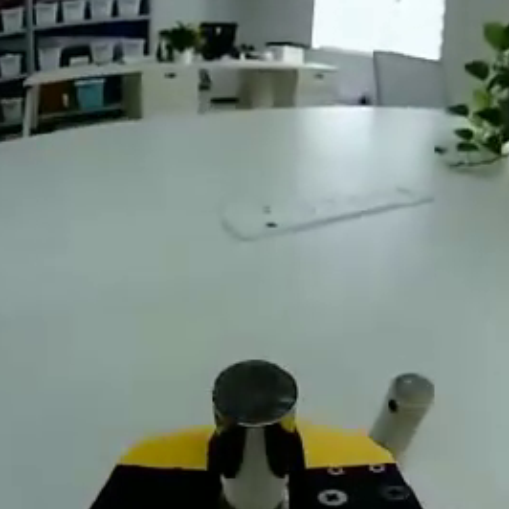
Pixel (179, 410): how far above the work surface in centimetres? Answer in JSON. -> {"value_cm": 0.0}
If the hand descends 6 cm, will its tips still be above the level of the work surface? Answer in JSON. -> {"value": true}
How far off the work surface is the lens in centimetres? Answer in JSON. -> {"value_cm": 18.3}
